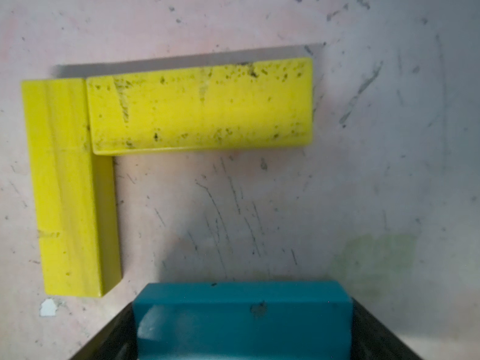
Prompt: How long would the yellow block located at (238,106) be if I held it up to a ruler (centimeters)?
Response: 9.1 cm.

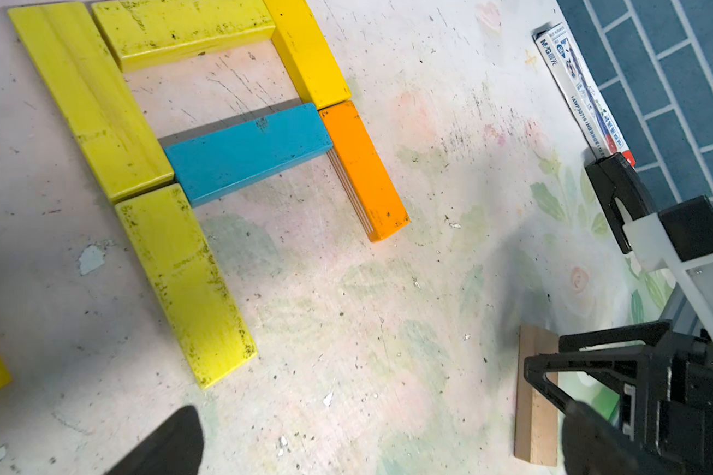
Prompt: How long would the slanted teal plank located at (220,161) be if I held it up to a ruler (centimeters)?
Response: 8.7 cm.

